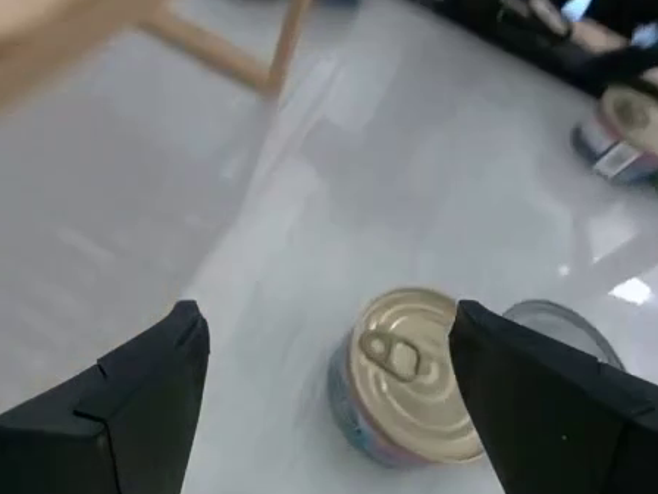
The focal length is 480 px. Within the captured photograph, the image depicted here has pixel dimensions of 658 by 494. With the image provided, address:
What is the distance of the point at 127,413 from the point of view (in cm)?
6.2

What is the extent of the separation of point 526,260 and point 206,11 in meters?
0.329

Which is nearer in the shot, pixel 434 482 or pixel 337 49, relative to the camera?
pixel 434 482

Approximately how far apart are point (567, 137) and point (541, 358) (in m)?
0.451

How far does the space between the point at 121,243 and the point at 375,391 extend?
15.8cm

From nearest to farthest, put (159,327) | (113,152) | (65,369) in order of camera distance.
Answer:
(159,327) < (65,369) < (113,152)

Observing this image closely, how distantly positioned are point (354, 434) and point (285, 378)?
0.147 feet

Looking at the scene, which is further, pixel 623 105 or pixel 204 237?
pixel 623 105

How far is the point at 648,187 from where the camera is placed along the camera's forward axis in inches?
18.37

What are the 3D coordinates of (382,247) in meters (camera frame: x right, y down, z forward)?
(0.034, 0.000, 0.320)

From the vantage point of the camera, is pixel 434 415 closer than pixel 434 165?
Yes

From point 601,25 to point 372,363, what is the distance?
0.508 meters

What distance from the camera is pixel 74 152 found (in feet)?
0.915

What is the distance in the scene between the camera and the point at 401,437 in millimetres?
209

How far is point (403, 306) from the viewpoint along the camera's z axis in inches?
9.75

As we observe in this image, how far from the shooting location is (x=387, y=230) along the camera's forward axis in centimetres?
33.0

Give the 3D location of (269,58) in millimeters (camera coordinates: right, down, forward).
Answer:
(-50, -157, 390)

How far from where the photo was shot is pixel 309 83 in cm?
39.0

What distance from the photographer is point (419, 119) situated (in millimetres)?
409

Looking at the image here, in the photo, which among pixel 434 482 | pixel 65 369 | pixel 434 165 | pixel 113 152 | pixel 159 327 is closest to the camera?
pixel 159 327

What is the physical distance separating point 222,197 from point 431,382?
0.165 meters

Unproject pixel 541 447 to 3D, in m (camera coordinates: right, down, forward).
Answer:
(0.033, 0.031, 0.077)

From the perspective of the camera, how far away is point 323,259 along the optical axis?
0.982 ft
